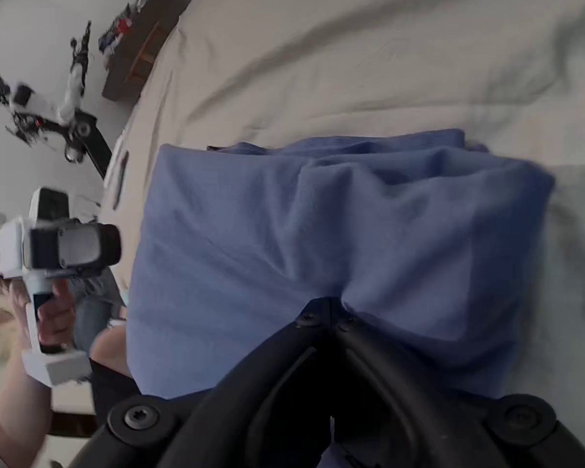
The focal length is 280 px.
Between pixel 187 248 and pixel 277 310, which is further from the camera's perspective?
pixel 187 248

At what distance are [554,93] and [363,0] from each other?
14.6 centimetres

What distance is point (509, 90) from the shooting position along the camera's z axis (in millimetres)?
75

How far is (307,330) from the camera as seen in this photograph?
8.6 cm

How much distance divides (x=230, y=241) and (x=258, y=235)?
2.0 cm

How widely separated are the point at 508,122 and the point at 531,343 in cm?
8.4

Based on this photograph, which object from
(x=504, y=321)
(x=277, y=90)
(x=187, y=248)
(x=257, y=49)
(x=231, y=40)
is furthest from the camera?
(x=231, y=40)

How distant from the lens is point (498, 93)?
79 mm

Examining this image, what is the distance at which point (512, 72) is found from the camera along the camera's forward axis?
0.240ft

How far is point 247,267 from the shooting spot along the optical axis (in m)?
0.135

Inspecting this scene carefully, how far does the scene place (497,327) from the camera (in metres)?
0.072

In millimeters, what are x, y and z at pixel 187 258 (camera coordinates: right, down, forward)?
(-63, 16, 161)

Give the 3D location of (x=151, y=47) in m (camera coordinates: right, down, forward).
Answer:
(-0.891, -1.042, 1.262)

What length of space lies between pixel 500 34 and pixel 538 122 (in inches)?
1.91

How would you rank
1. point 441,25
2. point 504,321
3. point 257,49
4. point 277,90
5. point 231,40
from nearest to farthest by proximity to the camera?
point 504,321
point 441,25
point 277,90
point 257,49
point 231,40

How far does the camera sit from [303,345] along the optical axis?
0.080 metres

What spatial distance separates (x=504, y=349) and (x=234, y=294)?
0.122 metres

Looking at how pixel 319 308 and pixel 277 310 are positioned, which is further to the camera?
pixel 277 310

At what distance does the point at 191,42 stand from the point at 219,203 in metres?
0.609

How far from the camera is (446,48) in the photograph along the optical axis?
0.095 m

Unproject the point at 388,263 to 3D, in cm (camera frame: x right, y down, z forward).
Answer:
(3.2, 1.1, 8.9)

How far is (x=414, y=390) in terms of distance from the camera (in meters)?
0.056

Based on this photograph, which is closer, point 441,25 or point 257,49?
point 441,25
